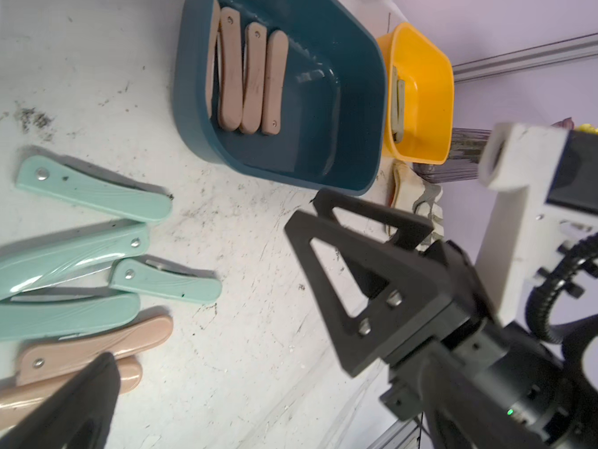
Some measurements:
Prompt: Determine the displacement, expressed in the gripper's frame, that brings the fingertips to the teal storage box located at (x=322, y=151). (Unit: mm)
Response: Go 63 millimeters right, 31 millimeters down and 300 millimeters forward.

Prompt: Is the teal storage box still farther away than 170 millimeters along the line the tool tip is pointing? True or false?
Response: true

